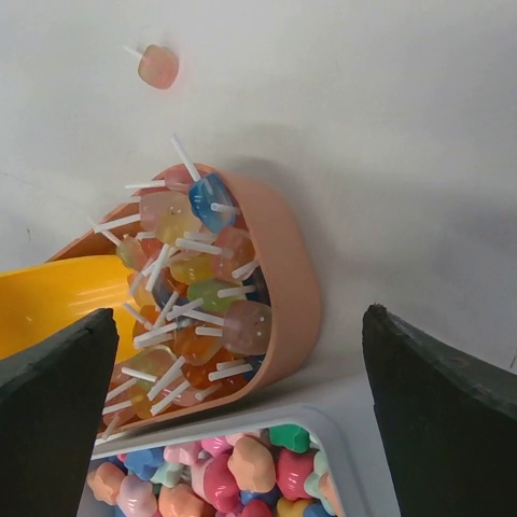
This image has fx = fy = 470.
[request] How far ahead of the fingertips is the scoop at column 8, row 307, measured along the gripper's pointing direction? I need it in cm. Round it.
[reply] About 5 cm.
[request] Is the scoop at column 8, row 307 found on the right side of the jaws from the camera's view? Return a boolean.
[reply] False
